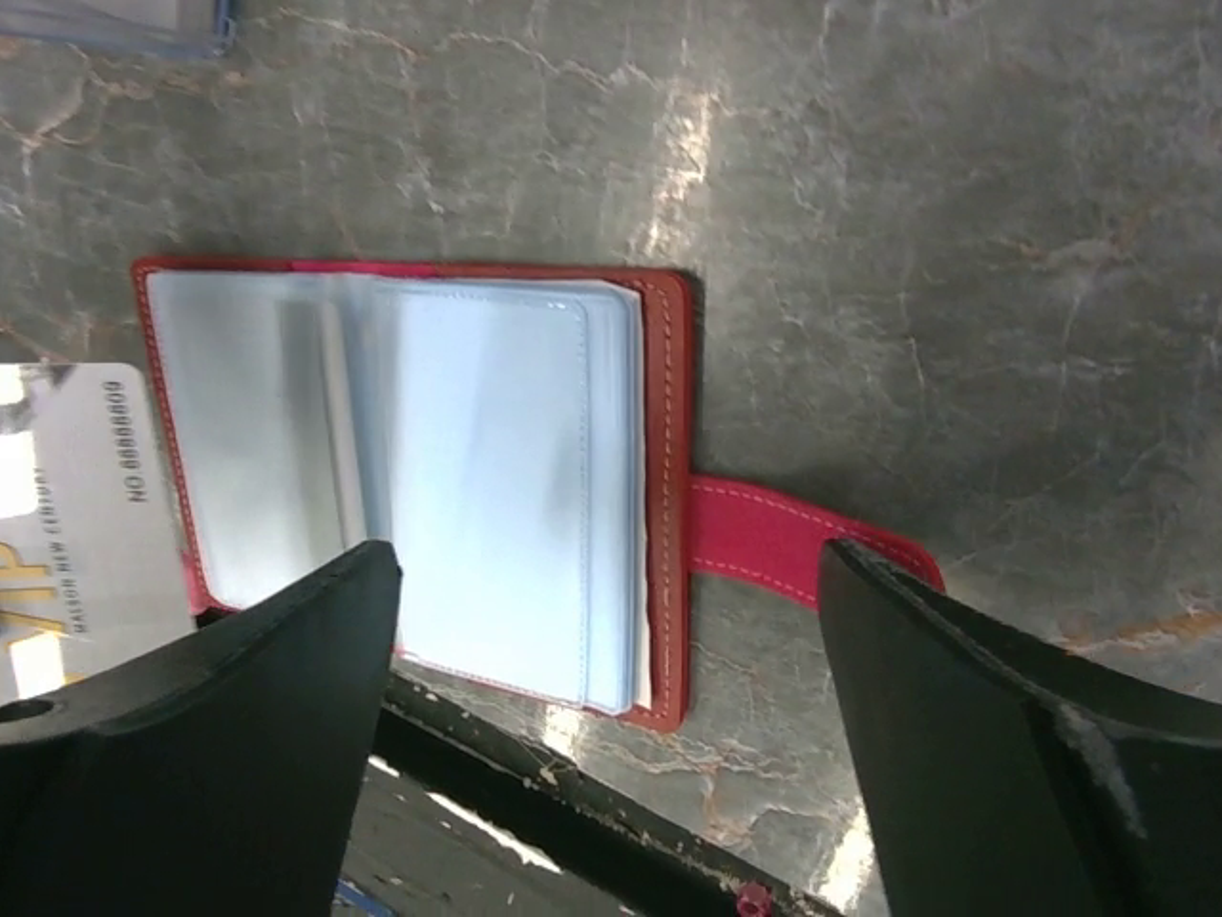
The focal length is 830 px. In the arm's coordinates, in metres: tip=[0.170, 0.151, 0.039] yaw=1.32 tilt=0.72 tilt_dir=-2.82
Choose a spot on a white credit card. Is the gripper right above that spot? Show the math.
White credit card: at (2, 491)
Spot straight below the gripper: (662, 511)
Error right in the image ≈ -0.102 m
Error up in the image ≈ 0.012 m
Image right, in the arm's axes = (cos(yaw), sin(yaw)) = (cos(1.32), sin(1.32)) = (0.248, 0.969)
Image up, in the arm's axes = (-sin(yaw), cos(yaw)) = (-0.969, 0.248)
Move = error right × image right + error up × image up = -0.102 × (0.248, 0.969) + 0.012 × (-0.969, 0.248) = (-0.037, -0.096) m
Goal = tip + move = (0.170, 0.151) + (-0.037, -0.096) = (0.133, 0.055) m
Distance to move = √((-0.037)² + (-0.096)²) = 0.103 m
Lined up (within 0.02 m)? 0.103 ≥ 0.02, so no
